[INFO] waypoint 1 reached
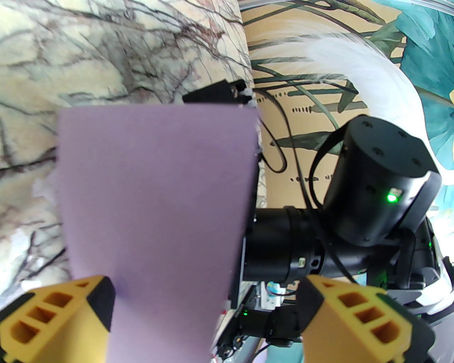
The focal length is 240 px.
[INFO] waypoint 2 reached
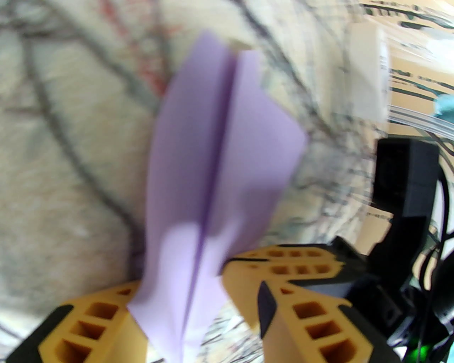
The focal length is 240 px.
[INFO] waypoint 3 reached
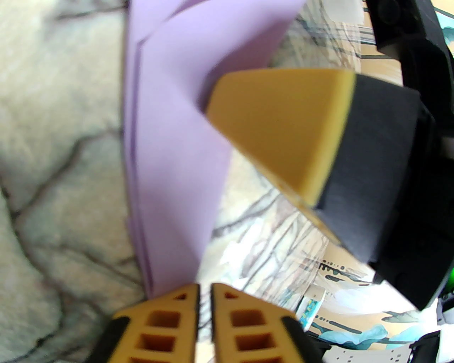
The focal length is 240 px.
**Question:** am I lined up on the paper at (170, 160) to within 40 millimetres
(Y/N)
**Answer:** N

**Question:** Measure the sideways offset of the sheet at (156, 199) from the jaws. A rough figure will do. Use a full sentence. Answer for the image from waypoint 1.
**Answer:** Laterally, the sheet at (156, 199) lies away from the gripper tips by 13 millimetres to the left.

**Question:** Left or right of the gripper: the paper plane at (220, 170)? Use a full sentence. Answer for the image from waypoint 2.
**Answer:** Relative to the gripper, the paper plane at (220, 170) is on the right.

